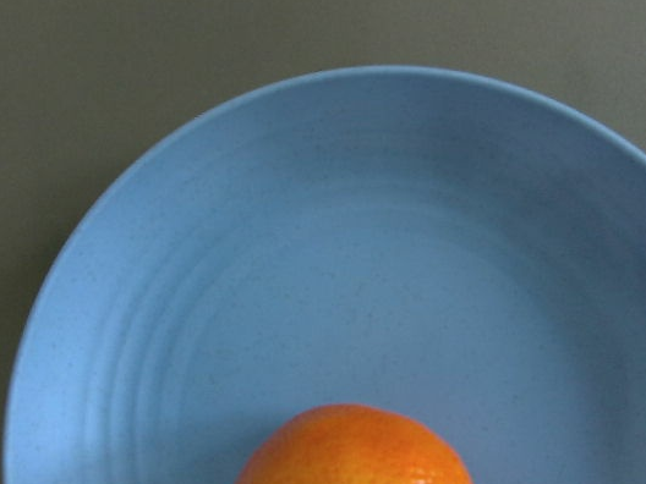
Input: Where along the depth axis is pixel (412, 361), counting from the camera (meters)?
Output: 0.188
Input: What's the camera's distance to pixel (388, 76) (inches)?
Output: 6.5
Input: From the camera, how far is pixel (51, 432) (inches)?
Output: 7.0
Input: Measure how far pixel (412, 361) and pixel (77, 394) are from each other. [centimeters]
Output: 11.0
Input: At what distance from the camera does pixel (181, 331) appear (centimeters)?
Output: 19.4
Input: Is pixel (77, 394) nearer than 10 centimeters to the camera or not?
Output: No.
